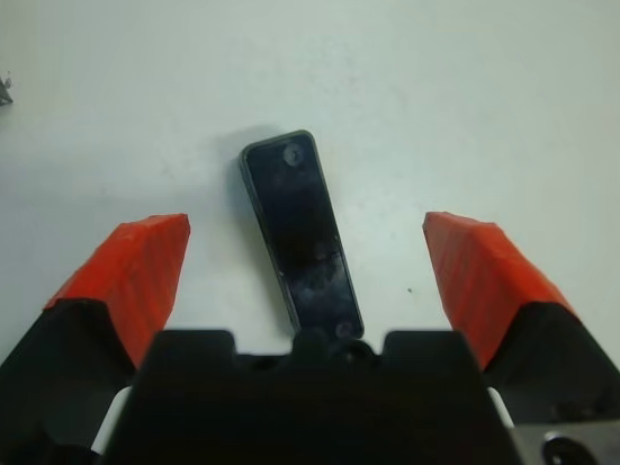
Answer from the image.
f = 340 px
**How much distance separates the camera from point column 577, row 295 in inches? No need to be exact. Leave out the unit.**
8

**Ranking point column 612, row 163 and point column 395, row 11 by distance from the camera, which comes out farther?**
point column 612, row 163

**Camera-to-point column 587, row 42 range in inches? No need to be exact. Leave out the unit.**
7

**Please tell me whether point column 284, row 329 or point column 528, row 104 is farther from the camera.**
point column 528, row 104

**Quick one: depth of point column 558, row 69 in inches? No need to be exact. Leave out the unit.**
7

